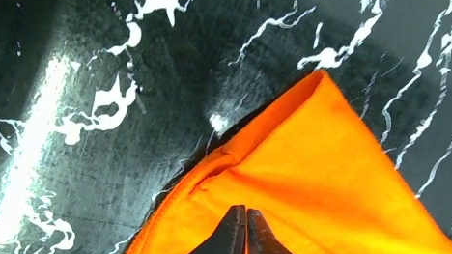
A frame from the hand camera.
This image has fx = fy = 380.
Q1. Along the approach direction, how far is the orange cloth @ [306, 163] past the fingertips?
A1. Ignoring sideways offset, the orange cloth @ [306, 163] is ahead of the fingertips along the approach axis by 4.4 cm.

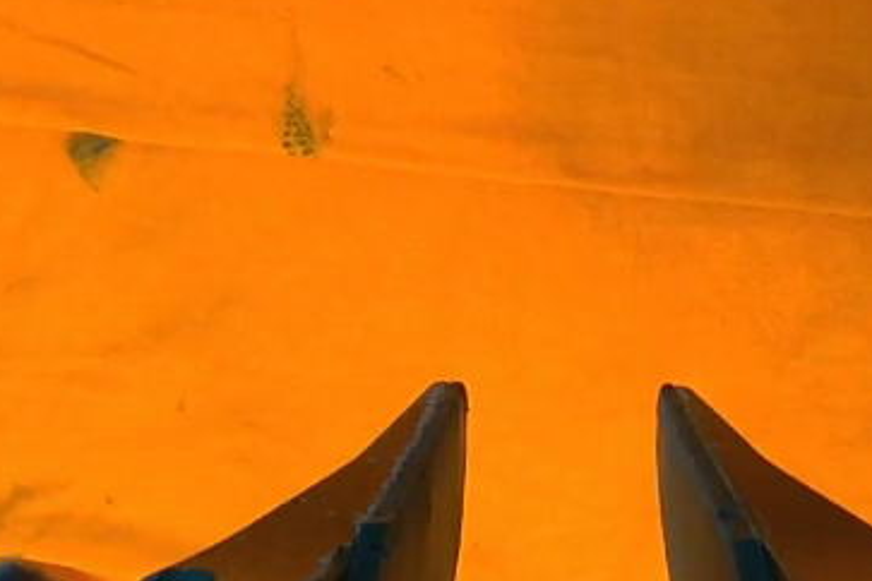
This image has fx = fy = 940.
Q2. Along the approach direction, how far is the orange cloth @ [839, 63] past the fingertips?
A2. Ignoring sideways offset, the orange cloth @ [839, 63] is ahead of the fingertips along the approach axis by 5.3 cm.

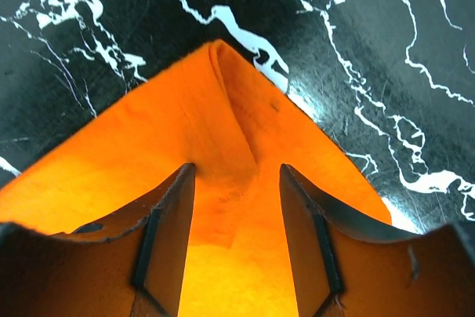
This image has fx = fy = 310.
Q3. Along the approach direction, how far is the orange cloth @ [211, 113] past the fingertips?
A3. Ignoring sideways offset, the orange cloth @ [211, 113] is ahead of the fingertips along the approach axis by 1.8 cm.

